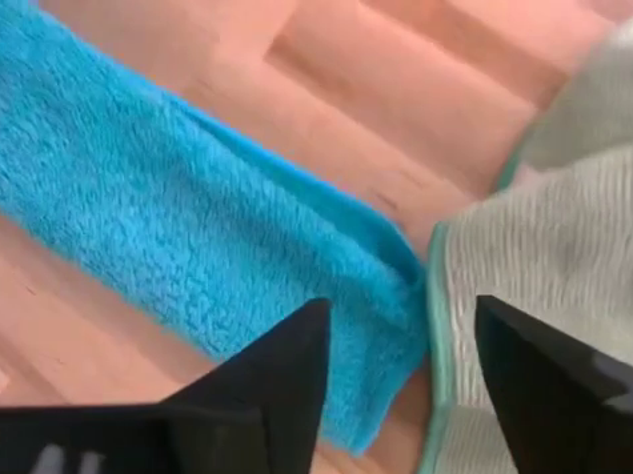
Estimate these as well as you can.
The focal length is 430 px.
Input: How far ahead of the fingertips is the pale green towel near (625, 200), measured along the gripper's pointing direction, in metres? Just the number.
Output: 0.016
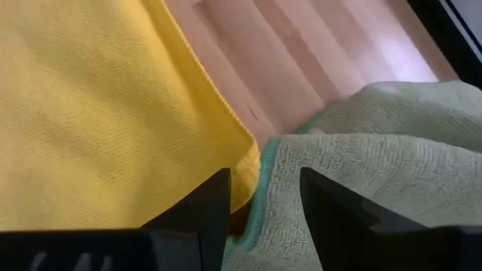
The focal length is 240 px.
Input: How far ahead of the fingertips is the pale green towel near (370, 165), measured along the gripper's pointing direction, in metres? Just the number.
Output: 0.011
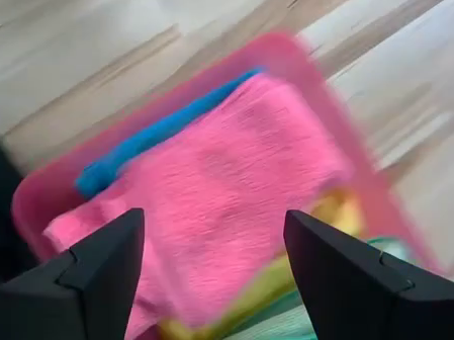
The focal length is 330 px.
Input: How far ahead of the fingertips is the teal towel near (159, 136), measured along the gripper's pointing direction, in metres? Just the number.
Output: 0.099
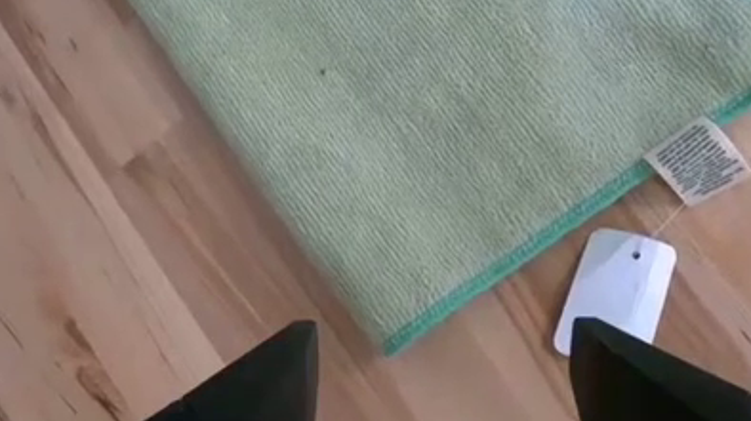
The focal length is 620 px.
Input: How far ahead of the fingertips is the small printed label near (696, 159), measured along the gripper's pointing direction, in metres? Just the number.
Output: 0.131
